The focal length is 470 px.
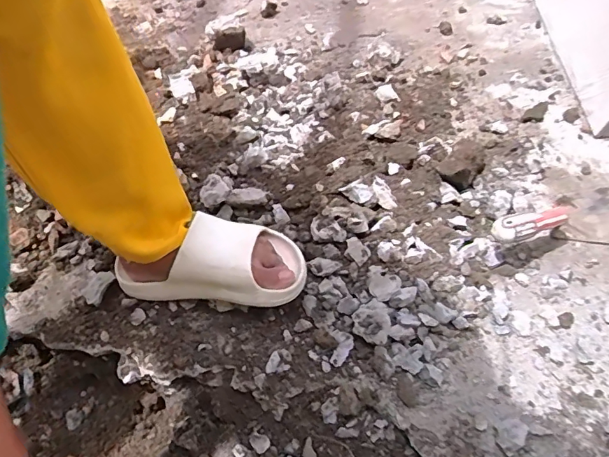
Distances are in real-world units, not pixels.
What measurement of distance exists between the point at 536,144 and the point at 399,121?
22.6cm

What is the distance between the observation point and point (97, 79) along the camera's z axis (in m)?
0.407

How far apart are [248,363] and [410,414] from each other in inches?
7.84

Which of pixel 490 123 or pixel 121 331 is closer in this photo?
pixel 121 331

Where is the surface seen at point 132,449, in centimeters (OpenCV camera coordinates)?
(-22.8, 29.3, 61.5)

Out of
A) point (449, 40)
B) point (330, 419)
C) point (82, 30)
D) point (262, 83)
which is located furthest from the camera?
point (449, 40)

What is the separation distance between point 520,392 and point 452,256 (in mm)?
183

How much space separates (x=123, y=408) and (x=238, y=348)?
20.1 centimetres

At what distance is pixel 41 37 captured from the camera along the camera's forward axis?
36.2 centimetres

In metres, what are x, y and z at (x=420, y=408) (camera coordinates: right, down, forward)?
(0.130, 0.203, 0.529)

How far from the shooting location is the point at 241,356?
582mm

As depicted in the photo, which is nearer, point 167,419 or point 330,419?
point 330,419

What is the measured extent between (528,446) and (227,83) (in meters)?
0.761

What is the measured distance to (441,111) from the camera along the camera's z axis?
868 mm

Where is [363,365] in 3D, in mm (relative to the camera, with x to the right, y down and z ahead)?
(71, 165, 567)

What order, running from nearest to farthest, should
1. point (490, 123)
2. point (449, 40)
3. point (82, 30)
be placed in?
point (82, 30) < point (490, 123) < point (449, 40)

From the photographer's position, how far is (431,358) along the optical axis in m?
0.556

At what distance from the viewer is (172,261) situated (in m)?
0.581

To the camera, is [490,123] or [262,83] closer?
[490,123]

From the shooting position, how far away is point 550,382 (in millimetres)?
533

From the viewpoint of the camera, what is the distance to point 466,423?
1.689 feet

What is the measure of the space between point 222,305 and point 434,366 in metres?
0.274

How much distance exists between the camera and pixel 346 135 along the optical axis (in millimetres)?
815
